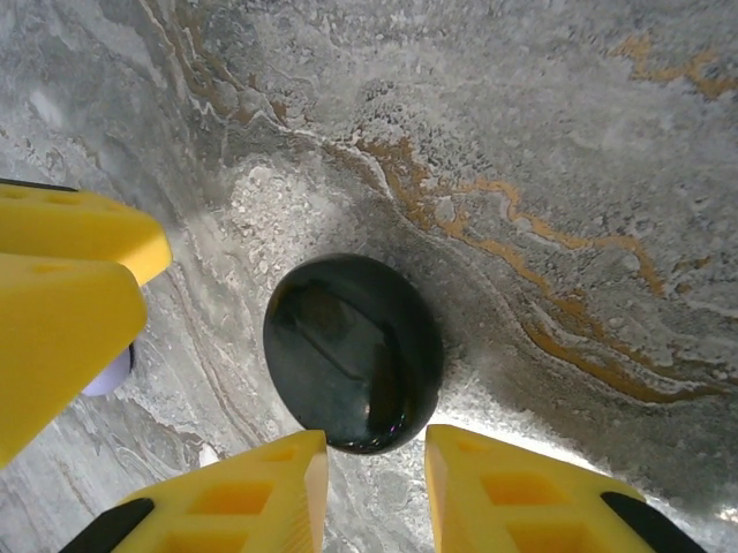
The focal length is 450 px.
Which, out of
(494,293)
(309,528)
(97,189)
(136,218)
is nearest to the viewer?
(309,528)

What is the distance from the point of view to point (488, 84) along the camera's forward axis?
0.285 feet

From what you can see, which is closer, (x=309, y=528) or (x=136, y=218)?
(x=309, y=528)

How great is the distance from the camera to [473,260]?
97 millimetres

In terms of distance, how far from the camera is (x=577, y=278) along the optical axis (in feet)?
0.280

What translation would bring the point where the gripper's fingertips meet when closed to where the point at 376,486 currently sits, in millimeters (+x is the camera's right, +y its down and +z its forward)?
(1, 26, 39)

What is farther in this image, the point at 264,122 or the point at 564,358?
the point at 264,122

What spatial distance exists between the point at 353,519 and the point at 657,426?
9.6 centimetres

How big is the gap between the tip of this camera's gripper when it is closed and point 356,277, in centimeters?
3.6

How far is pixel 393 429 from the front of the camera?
97mm

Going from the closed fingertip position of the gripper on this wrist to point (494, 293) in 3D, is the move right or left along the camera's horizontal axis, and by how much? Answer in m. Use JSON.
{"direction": "right", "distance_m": 0.025}

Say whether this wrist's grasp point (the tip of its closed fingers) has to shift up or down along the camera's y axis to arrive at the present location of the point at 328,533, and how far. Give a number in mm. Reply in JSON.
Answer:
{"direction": "down", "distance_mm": 52}

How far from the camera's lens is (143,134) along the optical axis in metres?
0.163

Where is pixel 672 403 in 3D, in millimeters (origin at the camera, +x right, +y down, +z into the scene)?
(55, 23, 80)

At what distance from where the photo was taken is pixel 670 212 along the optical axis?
0.243ft

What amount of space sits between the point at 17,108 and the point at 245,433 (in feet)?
0.668

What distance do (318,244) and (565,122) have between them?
6.8 cm

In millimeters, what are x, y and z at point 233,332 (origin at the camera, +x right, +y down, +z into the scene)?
(-48, 19, 157)

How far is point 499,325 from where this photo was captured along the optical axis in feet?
0.319

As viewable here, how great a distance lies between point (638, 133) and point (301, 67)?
0.079 metres

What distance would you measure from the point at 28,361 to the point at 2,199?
57mm

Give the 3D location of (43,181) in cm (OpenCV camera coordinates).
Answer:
(-16.7, -4.9, 22.8)

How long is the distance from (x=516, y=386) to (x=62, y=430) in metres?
0.330

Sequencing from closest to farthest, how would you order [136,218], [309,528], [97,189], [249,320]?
[309,528]
[136,218]
[249,320]
[97,189]

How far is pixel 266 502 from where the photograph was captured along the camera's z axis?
6.4 cm

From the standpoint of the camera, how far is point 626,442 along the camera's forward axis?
8.7cm
